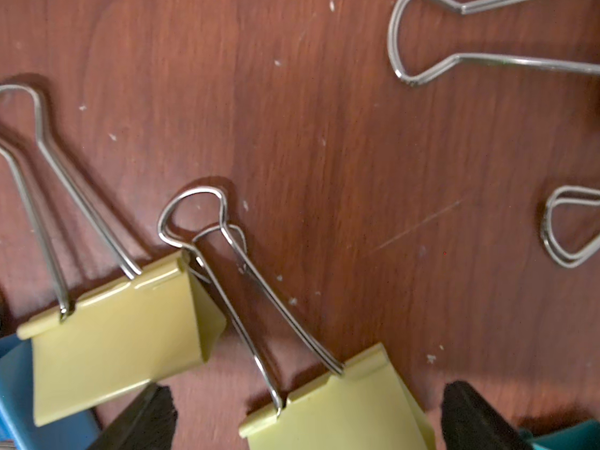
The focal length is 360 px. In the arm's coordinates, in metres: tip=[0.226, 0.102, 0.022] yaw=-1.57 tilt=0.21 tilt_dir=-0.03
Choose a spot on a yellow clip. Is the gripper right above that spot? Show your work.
Yellow clip: at (341, 447)
Going straight down, the gripper lands at: (312, 363)
Error right in the picture ≈ 0.008 m
Error up in the picture ≈ -0.014 m
Picture right, in the arm's axes = (cos(yaw), sin(yaw)) = (cos(-1.57), sin(-1.57)) = (0.001, -1.000)
Picture up, in the arm's axes = (-sin(yaw), cos(yaw)) = (1.000, 0.001)
Move = error right * picture right + error up * picture up = 0.008 * (0.001, -1.000) + (-0.014) * (1.000, 0.001) = (-0.014, -0.008) m
Goal = tip + move = (0.226, 0.102) + (-0.014, -0.008) = (0.212, 0.094) m
Distance to move = sqrt((-0.014)^2 + (-0.008)^2) = 0.016 m
Lined up (within 0.02 m)? 0.016 < 0.02, so yes
